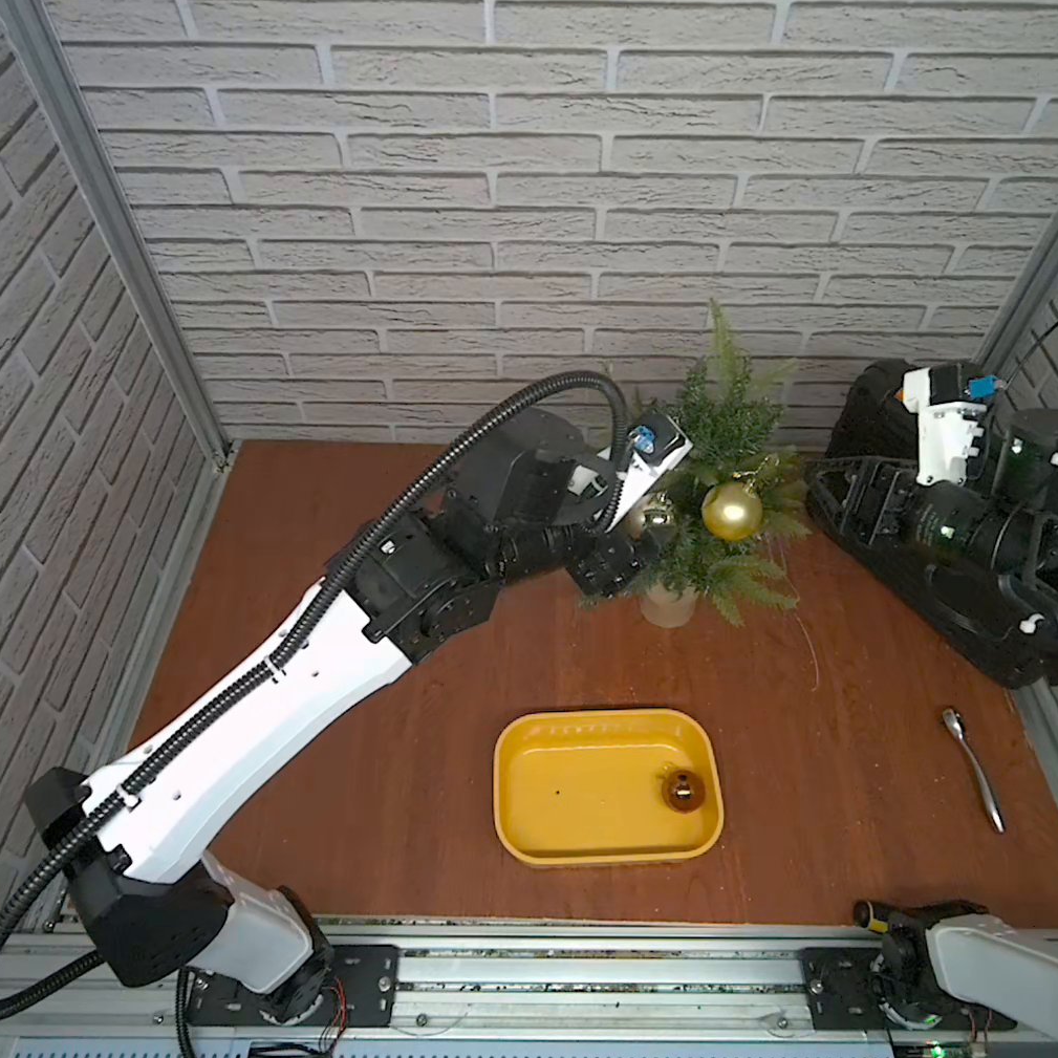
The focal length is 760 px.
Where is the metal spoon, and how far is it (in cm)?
(954, 719), 92.1 cm
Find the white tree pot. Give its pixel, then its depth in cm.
(662, 610), 100.3 cm
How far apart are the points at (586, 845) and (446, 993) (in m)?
0.200
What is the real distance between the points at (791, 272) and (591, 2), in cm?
43.1
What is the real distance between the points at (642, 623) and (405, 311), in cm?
55.2
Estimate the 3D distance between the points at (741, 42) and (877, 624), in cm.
72.5
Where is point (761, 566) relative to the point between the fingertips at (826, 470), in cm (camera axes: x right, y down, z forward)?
-1.1, 9.4, 16.1
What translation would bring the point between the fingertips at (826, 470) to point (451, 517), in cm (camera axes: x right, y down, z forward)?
-30.9, 4.3, -18.7
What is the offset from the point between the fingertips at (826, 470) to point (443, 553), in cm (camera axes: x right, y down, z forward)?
-31.2, 6.5, -21.1
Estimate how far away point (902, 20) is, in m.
0.797
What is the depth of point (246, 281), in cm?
104.4
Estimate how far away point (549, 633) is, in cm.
101.9
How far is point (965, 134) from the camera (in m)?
0.889
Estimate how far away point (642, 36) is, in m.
0.808
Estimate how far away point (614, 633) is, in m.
1.024
